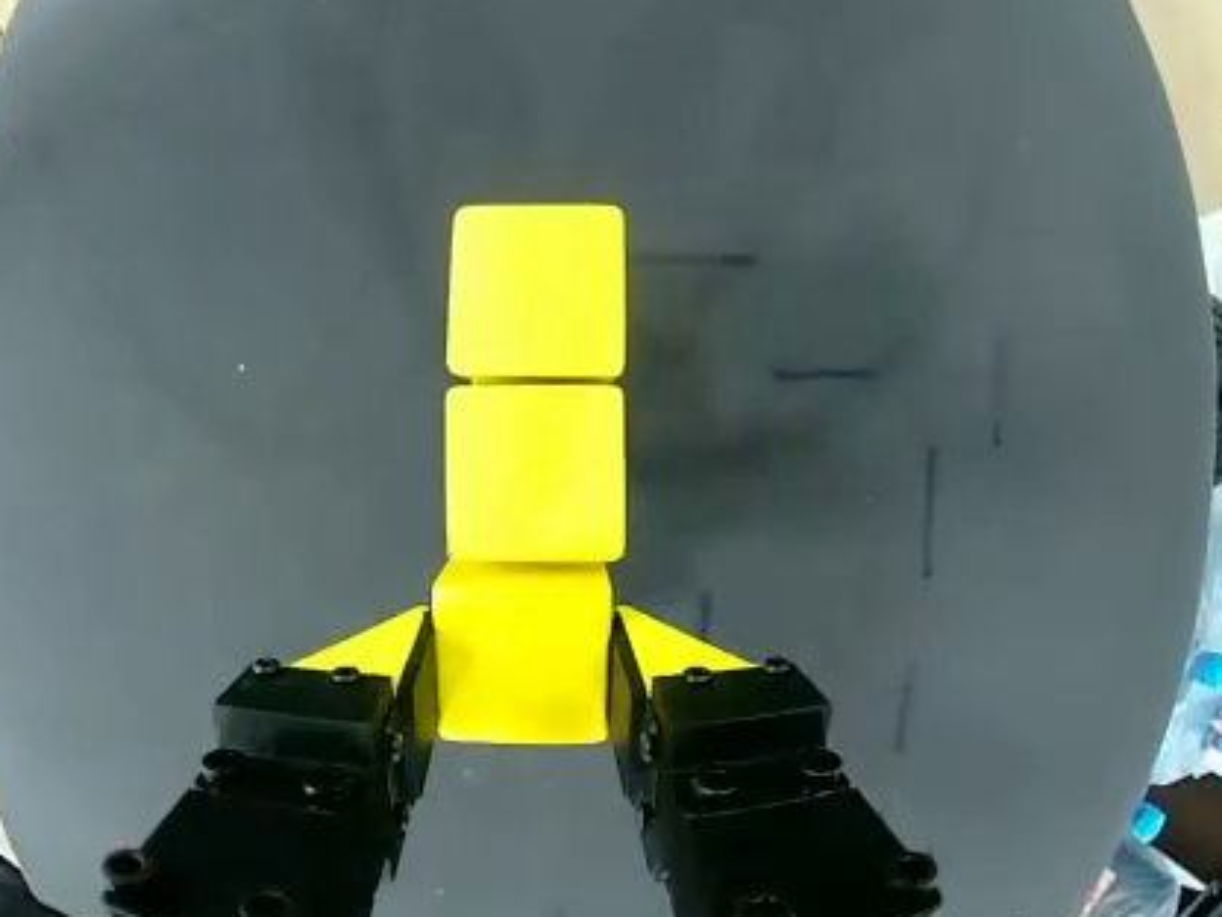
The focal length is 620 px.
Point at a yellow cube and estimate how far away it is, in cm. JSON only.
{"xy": [536, 277], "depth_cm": 10.6}
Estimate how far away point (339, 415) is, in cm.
19.6
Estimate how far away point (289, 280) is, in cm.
19.9
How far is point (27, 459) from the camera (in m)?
0.20
